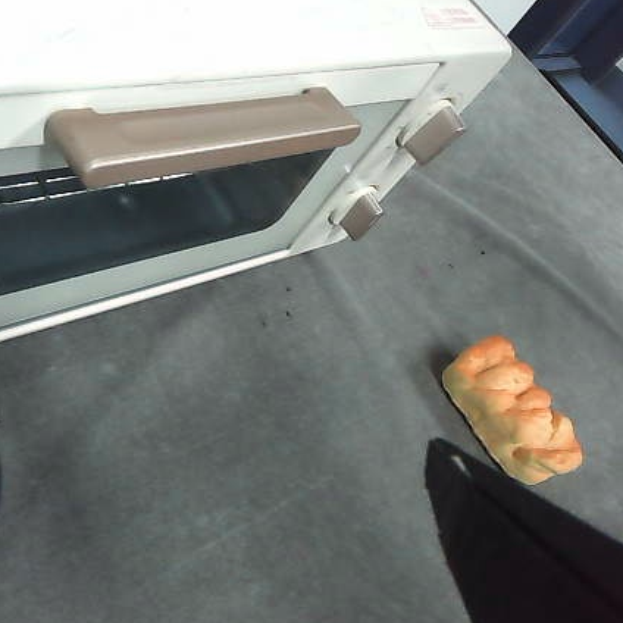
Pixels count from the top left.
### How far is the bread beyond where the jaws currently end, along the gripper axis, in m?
Still 0.286 metres.

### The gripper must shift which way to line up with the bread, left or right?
It's right for the bread.

